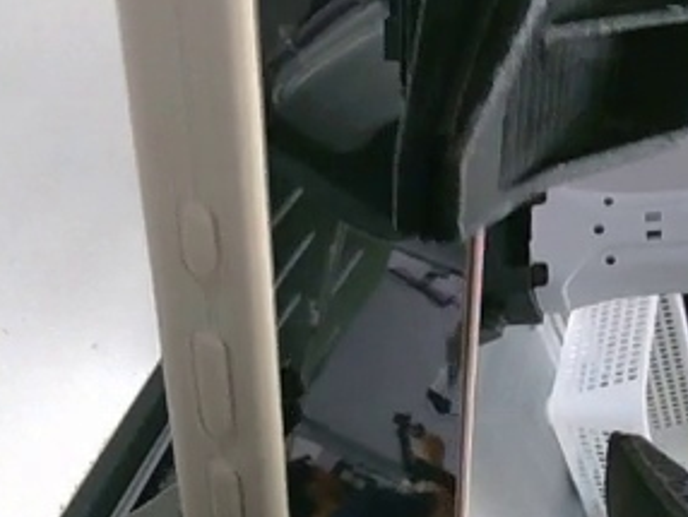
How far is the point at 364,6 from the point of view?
0.431 feet

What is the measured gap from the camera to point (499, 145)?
0.452 feet

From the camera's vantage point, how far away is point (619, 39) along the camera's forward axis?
0.572 feet

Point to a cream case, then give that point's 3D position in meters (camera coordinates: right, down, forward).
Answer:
(193, 352), at (-0.014, 0.009, 0.091)

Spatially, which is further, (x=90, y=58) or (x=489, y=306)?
(x=489, y=306)

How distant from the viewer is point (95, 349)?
446mm

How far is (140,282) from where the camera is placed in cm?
47.9

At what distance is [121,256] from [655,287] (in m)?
0.283

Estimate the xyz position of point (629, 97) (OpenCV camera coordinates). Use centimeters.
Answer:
(5.5, -3.1, 17.9)

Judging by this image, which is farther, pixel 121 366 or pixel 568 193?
pixel 568 193

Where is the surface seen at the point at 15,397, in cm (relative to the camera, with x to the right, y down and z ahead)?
(-13.5, 5.9, 40.6)

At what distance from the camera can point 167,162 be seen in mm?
85

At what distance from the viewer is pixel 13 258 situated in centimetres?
41.7

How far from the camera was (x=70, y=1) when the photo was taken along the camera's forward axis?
0.471m

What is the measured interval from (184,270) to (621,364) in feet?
2.811

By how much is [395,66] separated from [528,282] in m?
0.396

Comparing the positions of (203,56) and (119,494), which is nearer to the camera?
(203,56)

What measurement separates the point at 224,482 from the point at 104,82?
41.3 cm
